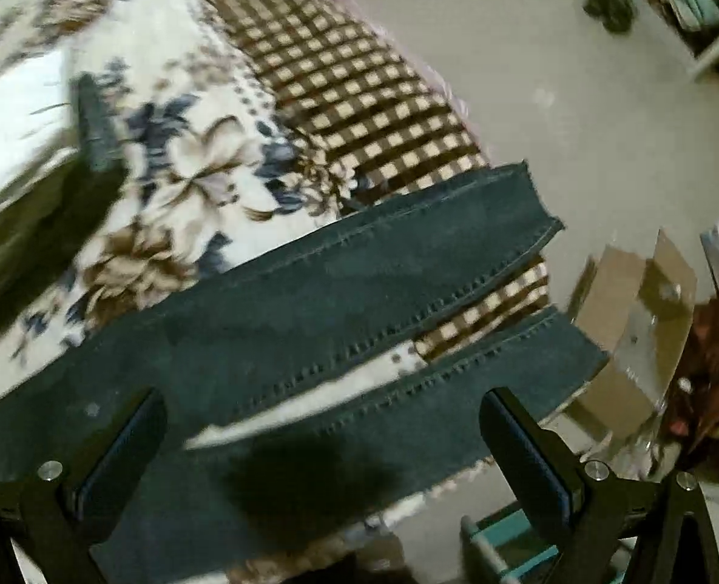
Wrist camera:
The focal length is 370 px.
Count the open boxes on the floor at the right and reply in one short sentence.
There is one open box on the floor at the right.
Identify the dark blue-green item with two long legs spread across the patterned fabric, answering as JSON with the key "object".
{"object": "pair of jeans"}
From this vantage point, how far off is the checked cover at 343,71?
It's roughly 13.5 inches from the lens.
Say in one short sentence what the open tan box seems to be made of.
The open tan box seems to be made of cardboard.
